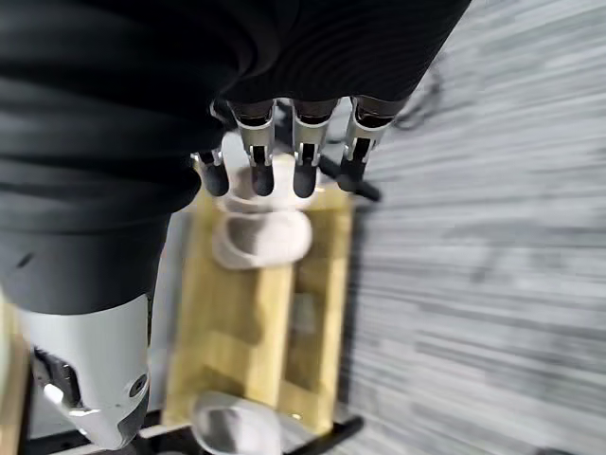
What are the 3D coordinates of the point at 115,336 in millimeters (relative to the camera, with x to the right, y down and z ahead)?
(-41, 23, 71)

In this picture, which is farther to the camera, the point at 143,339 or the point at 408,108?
the point at 408,108

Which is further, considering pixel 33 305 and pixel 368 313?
pixel 368 313

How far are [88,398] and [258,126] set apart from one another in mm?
116

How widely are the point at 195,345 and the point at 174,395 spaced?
10.4 cm

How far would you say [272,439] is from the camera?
494 millimetres

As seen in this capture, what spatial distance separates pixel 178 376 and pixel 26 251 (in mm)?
649

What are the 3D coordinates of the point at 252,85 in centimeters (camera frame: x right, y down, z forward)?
(-1.0, -4.3, 8.3)

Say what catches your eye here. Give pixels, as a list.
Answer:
- slippers [260, 236]

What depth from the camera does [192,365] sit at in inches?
24.78

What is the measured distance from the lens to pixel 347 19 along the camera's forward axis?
0.202ft

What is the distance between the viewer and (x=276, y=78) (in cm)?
7.9

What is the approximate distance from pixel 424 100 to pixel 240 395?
75.7 cm

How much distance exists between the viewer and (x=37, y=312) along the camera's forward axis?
0.202 ft

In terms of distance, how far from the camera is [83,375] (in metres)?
0.072

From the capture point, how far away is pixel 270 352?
21.46 inches

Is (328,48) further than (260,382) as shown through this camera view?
No

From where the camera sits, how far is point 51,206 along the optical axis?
0.169ft
